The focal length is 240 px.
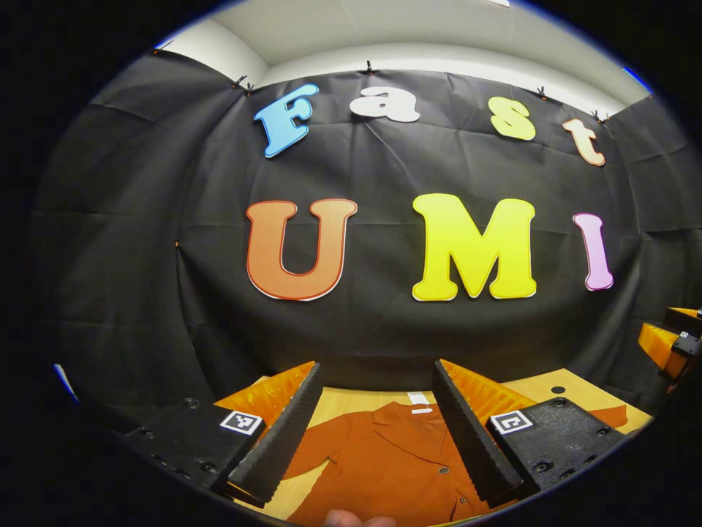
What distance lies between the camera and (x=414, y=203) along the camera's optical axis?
0.450 metres

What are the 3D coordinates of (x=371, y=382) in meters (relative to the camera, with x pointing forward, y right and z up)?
(0.459, 0.039, -0.301)

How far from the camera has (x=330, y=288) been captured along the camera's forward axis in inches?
18.36

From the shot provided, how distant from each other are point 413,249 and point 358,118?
1.293 feet

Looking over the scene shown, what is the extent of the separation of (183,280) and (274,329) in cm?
29.9

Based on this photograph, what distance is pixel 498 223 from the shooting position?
1.379 ft

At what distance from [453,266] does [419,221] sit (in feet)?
0.405

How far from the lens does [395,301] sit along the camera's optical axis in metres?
0.451

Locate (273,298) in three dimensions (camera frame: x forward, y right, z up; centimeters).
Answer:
(48.5, -16.9, -8.4)

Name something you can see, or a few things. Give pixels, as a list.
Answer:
- garment [391,468]
- black cloth wall [135,219]
- collar [394,420]
- wooden table [355,401]

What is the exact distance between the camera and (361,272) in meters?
0.464

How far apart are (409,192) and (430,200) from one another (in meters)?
0.046

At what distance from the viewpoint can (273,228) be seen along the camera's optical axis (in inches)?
19.27

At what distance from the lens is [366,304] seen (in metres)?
0.461

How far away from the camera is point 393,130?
0.460 metres
